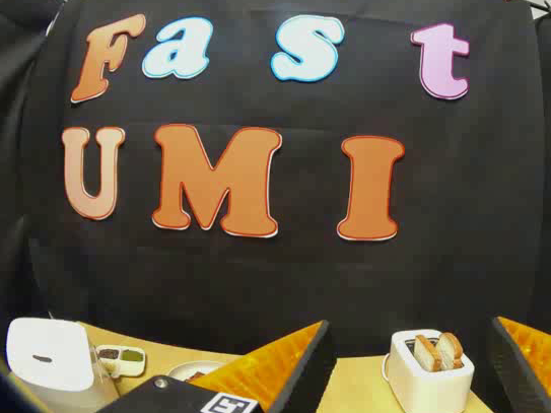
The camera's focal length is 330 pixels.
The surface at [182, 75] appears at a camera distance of 86 centimeters.
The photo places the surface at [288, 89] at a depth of 82 centimeters.
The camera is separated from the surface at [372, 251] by 82 centimeters.
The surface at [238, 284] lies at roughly 88 centimeters from the camera.
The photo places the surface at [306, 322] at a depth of 86 centimeters.
